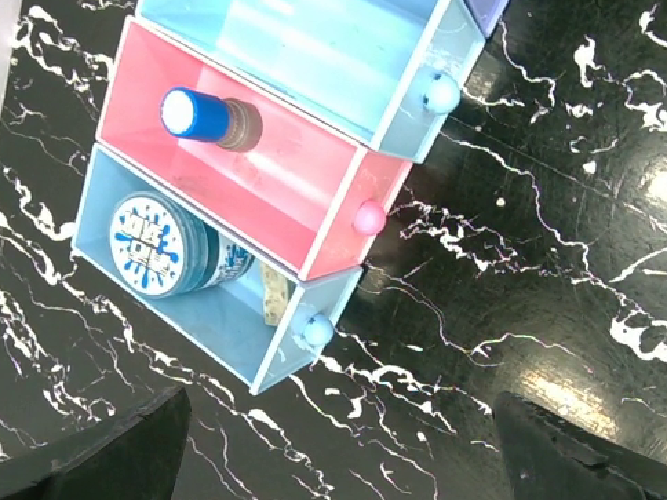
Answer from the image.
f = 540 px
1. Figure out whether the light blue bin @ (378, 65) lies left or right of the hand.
The answer is right.
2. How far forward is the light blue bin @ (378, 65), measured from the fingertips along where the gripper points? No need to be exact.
Still 24 centimetres.
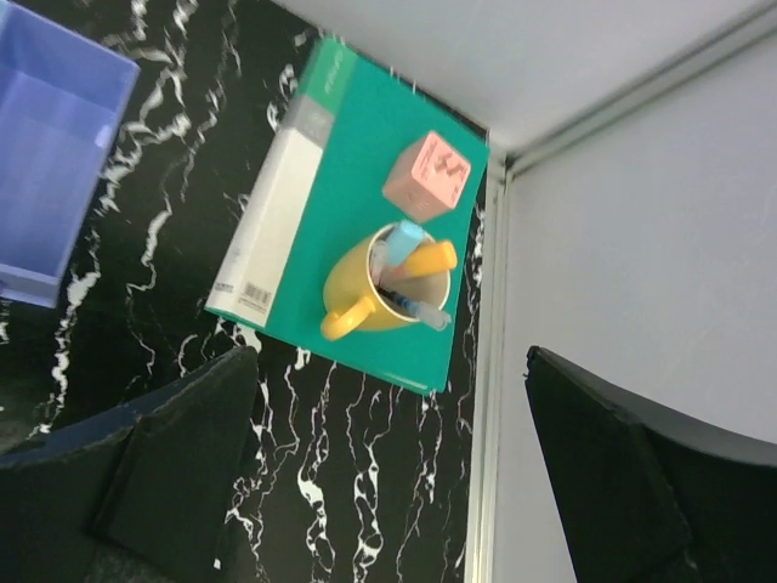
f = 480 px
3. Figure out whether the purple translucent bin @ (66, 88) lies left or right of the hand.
The answer is left.
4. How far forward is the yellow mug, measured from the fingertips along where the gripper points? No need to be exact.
Still 15 centimetres.
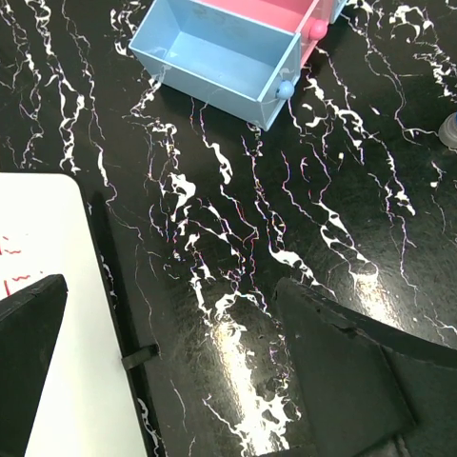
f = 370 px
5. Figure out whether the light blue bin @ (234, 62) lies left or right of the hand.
The answer is right.
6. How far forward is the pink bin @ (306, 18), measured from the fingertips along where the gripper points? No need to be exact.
Still 30 centimetres.
